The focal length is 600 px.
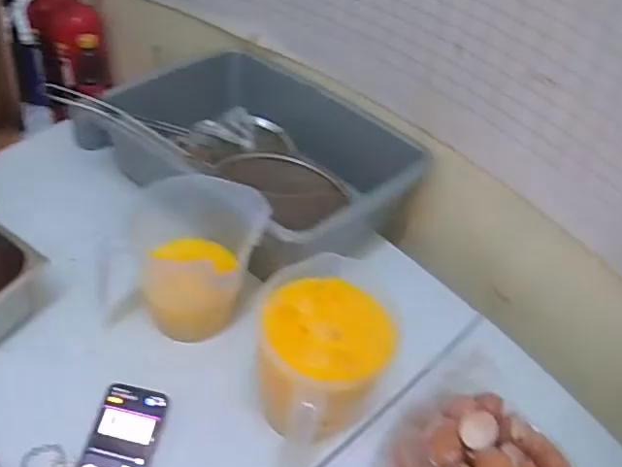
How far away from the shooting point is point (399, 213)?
100.9cm

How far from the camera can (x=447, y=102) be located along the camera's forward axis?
0.876 metres

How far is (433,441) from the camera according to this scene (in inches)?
24.41

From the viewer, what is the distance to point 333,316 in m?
0.640

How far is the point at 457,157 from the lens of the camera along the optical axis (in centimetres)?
90.7

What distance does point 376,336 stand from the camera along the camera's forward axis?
0.635 metres

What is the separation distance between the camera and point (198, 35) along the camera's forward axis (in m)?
1.145

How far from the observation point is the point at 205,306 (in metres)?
0.742

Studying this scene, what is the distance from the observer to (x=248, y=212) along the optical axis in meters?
0.722
